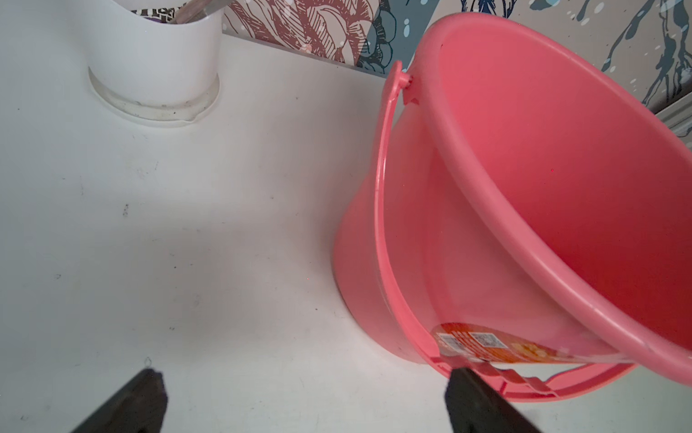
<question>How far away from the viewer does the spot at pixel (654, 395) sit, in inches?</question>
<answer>Approx. 15.0 in</answer>
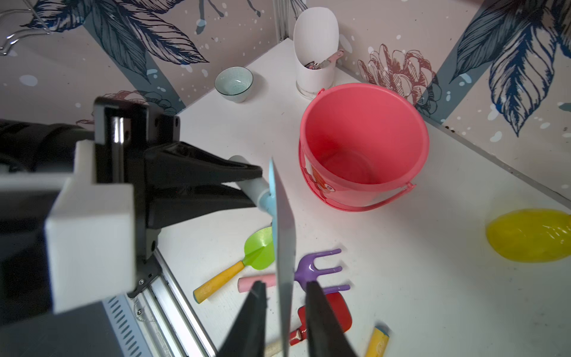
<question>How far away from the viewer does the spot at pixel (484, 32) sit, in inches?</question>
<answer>Approx. 16.5 in</answer>
